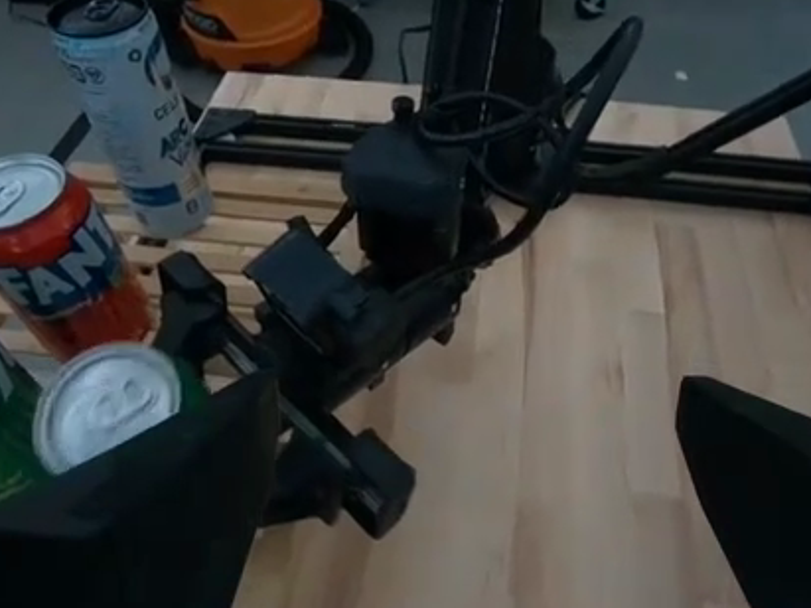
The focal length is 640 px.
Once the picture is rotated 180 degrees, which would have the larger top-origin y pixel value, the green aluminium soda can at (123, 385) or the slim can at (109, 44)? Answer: The slim can.
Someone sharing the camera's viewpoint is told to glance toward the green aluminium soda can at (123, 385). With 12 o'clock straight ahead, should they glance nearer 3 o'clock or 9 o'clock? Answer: 9 o'clock.
